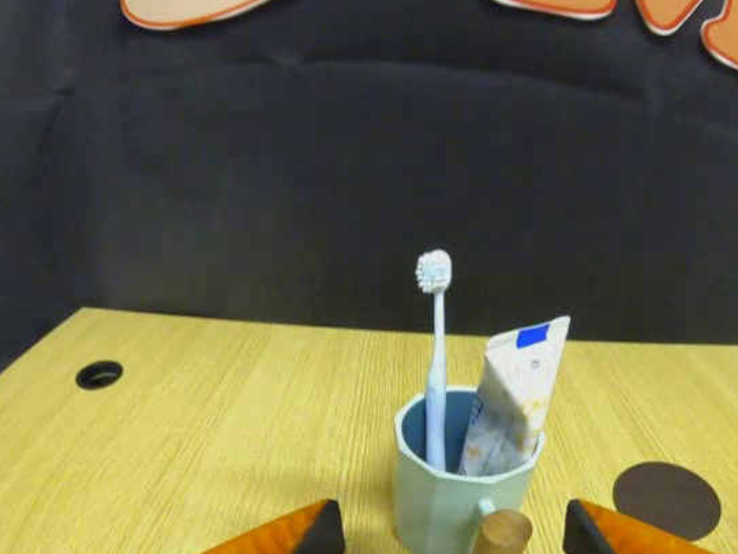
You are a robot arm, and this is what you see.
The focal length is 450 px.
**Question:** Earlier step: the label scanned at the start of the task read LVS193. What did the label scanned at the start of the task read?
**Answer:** The label read LVS193.

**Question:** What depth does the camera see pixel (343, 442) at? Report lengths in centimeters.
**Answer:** That's 33.5 centimeters.

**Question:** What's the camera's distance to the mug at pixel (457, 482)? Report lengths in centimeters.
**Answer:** The depth is 17.1 centimeters.

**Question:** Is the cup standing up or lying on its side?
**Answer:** The cup is standing upright on the table.

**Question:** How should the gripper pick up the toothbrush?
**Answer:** Grip the handle gently and lift straight up.

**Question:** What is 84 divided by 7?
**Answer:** 84 divided by 7 is 12.

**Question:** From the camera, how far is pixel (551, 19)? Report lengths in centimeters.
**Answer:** Somewhere near 31.6 centimeters.

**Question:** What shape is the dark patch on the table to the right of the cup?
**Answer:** The dark patch is round.

